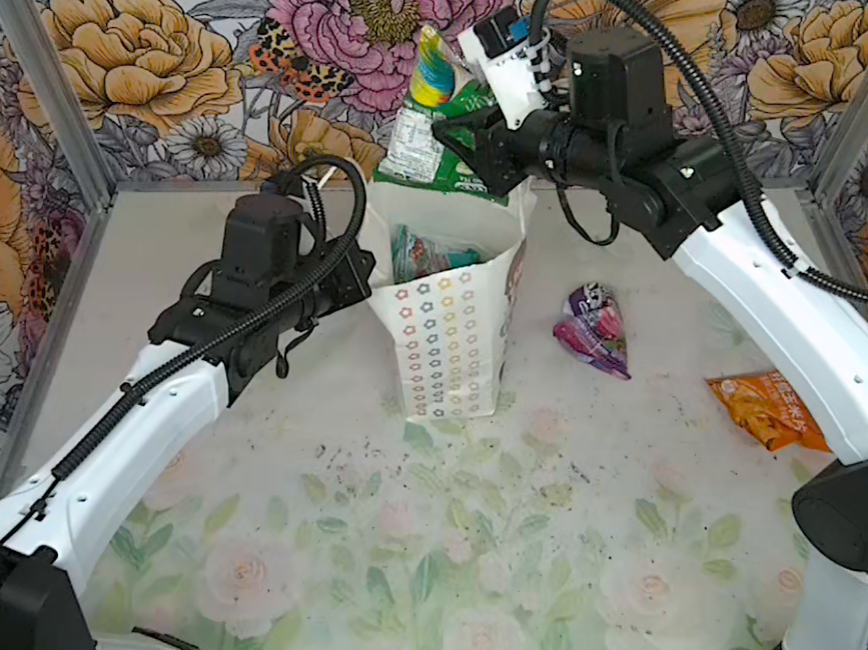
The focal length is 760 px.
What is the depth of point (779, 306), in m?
0.497
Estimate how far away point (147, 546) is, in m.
0.872
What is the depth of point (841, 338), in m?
0.484
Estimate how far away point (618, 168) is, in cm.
54.9
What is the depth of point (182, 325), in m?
0.585
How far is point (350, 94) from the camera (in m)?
1.135
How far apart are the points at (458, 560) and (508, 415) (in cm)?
19.3
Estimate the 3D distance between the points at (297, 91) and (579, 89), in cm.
65.3
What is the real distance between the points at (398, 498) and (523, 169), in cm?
46.3
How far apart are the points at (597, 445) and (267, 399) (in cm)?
42.7
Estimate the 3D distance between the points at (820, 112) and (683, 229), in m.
0.806
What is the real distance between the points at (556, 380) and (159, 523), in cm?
52.0
